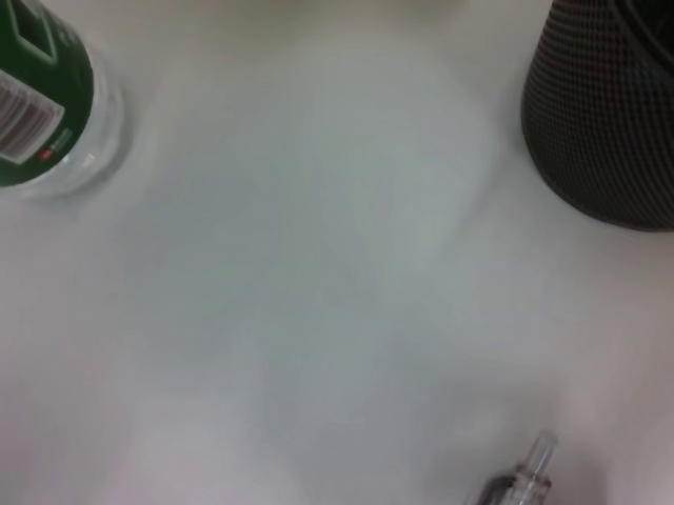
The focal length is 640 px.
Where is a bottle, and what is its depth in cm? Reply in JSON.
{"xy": [61, 99], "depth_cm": 18.2}
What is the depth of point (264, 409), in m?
0.207
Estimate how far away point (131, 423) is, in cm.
21.3
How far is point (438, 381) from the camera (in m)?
0.201
